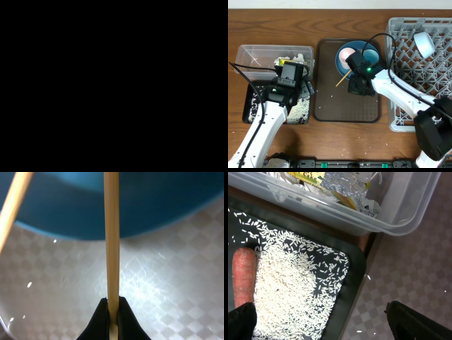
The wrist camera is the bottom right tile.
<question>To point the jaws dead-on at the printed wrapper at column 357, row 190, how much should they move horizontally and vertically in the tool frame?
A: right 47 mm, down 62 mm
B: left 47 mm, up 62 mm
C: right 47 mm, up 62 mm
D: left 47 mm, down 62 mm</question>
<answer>C: right 47 mm, up 62 mm</answer>
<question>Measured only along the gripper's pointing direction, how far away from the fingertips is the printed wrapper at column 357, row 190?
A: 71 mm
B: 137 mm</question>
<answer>B: 137 mm</answer>
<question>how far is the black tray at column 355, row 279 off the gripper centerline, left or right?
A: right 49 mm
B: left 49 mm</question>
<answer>A: right 49 mm</answer>
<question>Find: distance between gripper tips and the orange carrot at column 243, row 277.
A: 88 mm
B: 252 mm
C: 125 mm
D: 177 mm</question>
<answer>C: 125 mm</answer>
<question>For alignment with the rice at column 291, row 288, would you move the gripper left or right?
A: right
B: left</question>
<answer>B: left</answer>
